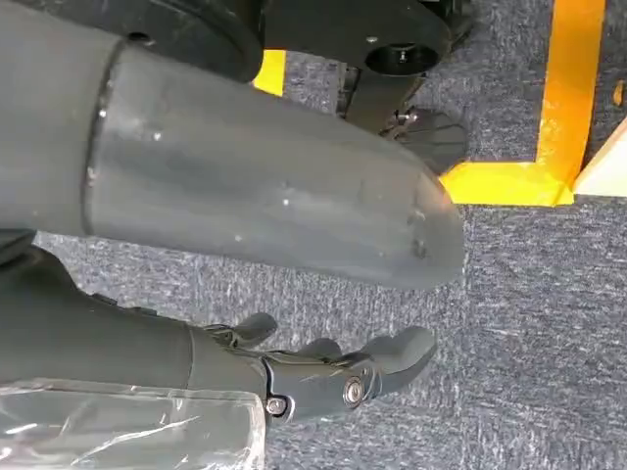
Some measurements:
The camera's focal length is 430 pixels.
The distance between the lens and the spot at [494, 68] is 61cm.
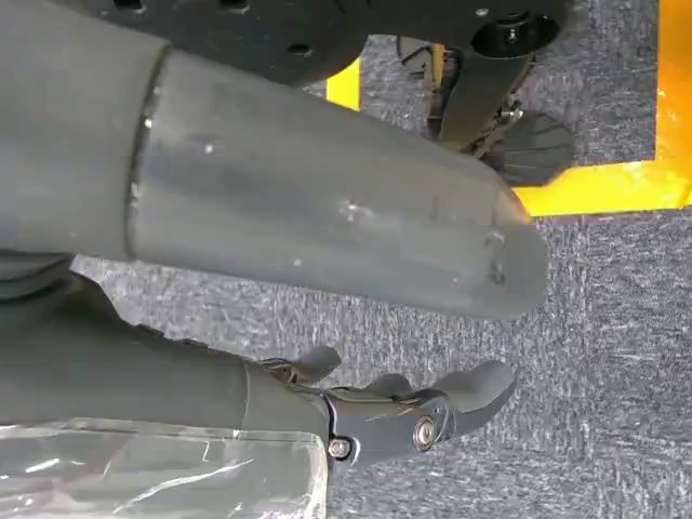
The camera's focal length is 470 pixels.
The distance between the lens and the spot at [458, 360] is 65cm.
